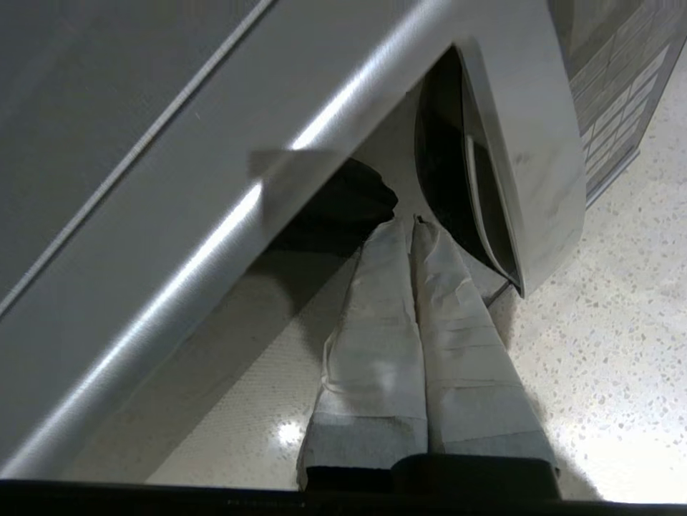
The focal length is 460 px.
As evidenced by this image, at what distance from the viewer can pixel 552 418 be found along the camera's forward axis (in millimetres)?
283

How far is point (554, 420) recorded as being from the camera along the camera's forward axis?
283mm

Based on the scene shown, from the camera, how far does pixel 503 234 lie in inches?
5.78

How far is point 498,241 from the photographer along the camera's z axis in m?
0.149
